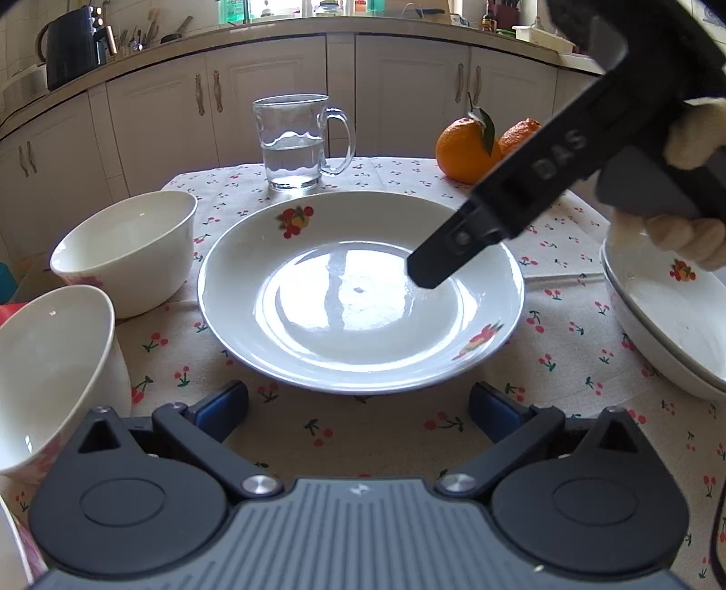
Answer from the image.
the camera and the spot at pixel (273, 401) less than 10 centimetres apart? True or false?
false

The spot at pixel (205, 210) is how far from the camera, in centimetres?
Looks like 31 centimetres.

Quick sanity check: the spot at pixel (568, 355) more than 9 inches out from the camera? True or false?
false

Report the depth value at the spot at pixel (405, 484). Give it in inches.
It's about 2 inches away.

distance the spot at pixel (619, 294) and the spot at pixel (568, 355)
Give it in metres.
~0.05 metres

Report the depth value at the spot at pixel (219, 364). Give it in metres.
Its depth is about 0.17 metres.

